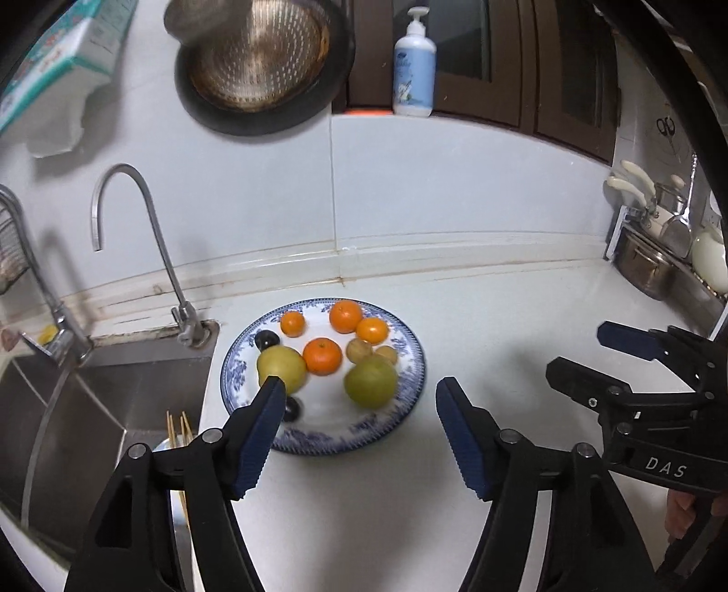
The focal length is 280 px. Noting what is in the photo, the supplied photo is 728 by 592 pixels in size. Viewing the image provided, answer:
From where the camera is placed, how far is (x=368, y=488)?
190 millimetres

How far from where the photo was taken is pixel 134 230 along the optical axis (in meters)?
0.313

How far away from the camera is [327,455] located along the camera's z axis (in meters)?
0.203

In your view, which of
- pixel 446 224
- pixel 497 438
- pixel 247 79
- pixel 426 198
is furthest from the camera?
pixel 446 224

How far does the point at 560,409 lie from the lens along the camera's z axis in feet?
0.763

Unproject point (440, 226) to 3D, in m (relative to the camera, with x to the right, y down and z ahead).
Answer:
(0.128, -0.132, 0.428)

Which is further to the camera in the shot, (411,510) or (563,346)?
(563,346)

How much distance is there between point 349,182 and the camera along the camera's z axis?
35.8 cm

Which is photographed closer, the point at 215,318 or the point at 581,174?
the point at 215,318

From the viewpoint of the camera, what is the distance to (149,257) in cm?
34.5

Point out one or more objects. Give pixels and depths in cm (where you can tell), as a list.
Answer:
- sink (91, 401)
- blue-rimmed plate (412, 345): 30.3 cm

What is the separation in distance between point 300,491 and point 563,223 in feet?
2.139

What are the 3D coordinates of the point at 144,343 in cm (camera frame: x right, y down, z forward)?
(-33.4, 5.3, 33.5)

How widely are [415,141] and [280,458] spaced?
0.409 meters

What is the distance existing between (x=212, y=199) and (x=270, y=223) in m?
0.093

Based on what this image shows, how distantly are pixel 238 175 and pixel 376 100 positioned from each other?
0.236m

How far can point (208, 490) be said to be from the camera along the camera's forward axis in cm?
5.2

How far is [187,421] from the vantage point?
24.7 centimetres
